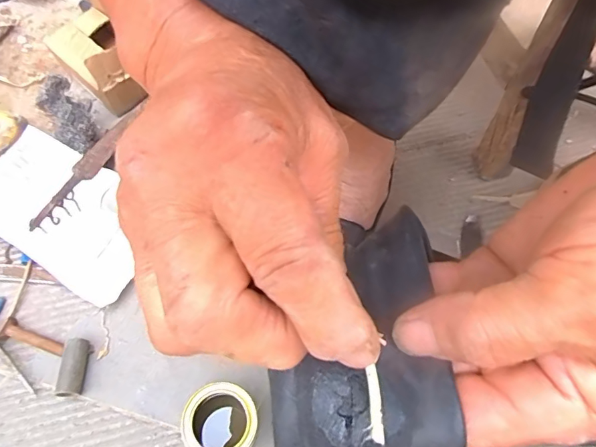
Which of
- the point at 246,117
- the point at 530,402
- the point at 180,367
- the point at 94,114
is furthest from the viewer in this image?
the point at 94,114

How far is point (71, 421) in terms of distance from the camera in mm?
360

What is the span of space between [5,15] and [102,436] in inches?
24.02

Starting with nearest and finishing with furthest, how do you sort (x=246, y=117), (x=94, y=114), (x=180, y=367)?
1. (x=246, y=117)
2. (x=180, y=367)
3. (x=94, y=114)

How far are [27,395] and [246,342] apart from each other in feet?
1.140

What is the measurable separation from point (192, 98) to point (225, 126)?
0.011 metres

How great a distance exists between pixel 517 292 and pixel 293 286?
2.54 inches

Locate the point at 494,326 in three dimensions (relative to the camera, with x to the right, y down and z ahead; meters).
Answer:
(0.055, 0.029, 0.128)

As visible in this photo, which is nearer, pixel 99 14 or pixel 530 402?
pixel 530 402

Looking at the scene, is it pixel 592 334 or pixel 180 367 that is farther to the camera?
pixel 180 367

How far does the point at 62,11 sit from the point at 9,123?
0.860ft

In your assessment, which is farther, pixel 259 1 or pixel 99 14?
pixel 99 14

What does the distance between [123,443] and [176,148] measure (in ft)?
1.084

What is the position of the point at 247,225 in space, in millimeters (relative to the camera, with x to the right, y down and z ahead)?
(-13, 1, 113)

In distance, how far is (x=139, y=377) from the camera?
1.259 ft

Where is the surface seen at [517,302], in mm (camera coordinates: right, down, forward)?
(61, 22, 126)

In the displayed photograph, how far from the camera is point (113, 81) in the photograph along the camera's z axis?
1.627ft

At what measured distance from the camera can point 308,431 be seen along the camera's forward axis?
0.145 meters

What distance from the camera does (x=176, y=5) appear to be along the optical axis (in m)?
0.163

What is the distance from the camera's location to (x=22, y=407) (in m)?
0.362

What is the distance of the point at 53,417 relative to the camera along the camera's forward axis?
0.361m

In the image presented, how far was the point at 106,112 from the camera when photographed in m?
0.551

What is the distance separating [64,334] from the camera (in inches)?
15.63
